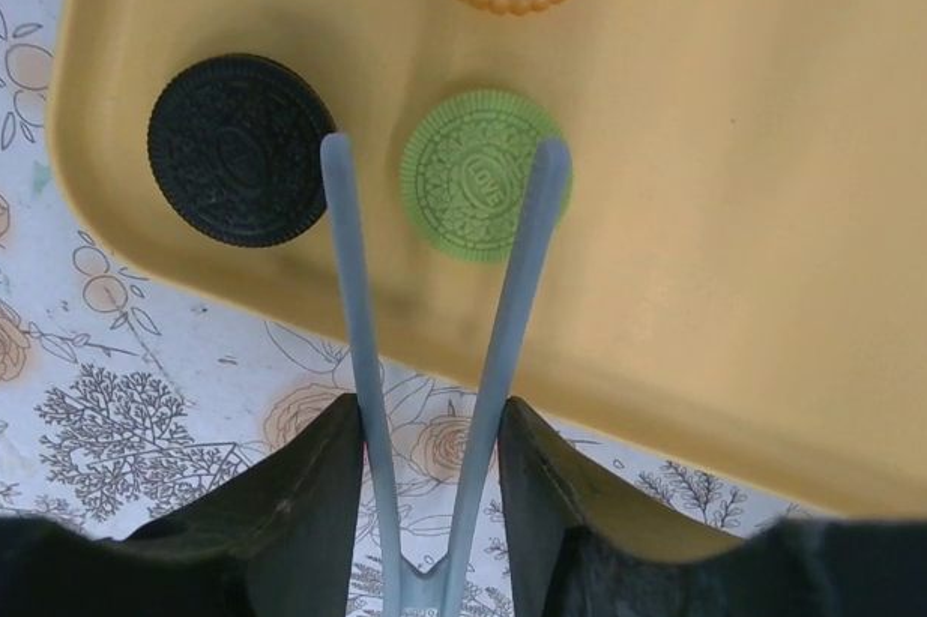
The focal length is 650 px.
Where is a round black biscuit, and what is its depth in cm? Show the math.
Pixel: (239, 119)
Endpoints: (228, 243), (249, 54)
Span in the image = sqrt((249 - 228)^2 + (243 - 54)^2) = 190 px
True span ≈ 4.6 cm
Distance = focal length * true span / span in the image = 650 * 4.6 / 190 = 15.7 cm
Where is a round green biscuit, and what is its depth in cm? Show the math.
Pixel: (478, 134)
Endpoints: (435, 248), (505, 92)
Span in the image = sqrt((505 - 435)^2 + (248 - 92)^2) = 171 px
True span ≈ 4.2 cm
Distance = focal length * true span / span in the image = 650 * 4.2 / 171 = 16.0 cm
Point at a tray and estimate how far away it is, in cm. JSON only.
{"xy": [797, 325], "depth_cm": 18.9}
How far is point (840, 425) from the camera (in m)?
0.20
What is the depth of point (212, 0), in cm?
15.3
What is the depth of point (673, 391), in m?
0.20
